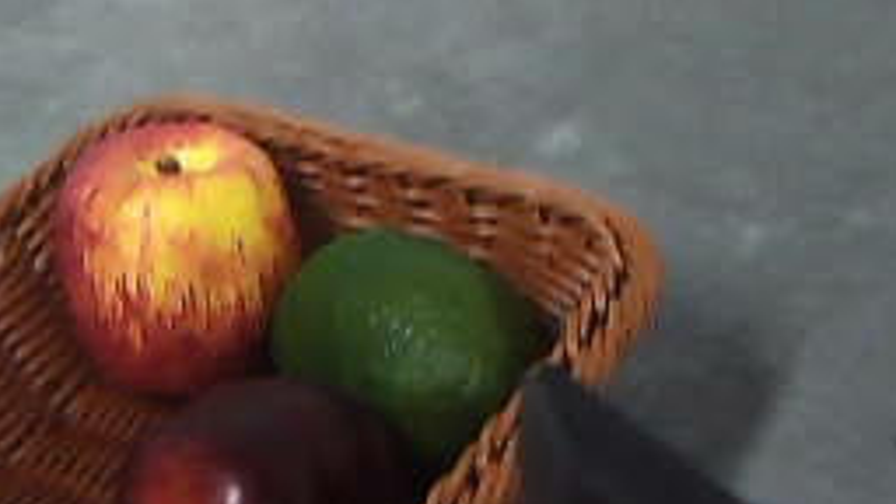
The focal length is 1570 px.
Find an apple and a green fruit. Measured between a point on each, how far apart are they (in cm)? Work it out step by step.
Apple: at (176, 232), depth ≈ 42.1 cm
Green fruit: at (393, 320), depth ≈ 38.2 cm
Offset across the image ≈ 5.6 cm
Depth offset = 42.1 - 38.2 = 3.9 cm
Distance = √(offset across the image² + depth offset²) = √(5.6² + 3.9²) = 6.8 cm
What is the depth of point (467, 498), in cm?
33.0
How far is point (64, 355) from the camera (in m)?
0.464
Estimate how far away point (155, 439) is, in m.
0.363
